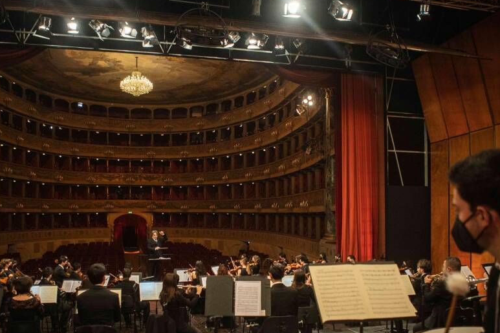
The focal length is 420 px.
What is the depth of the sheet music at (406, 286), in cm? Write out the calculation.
Endpoints: (404, 274), (411, 296)
True size ≈ 35.7 cm
Size in the image = √((411 - 404)² + (296 - 274)²) = 23 px
Depth = focal length · true size / size in the image = 420 · 35.7 / 23 = 651.9 cm
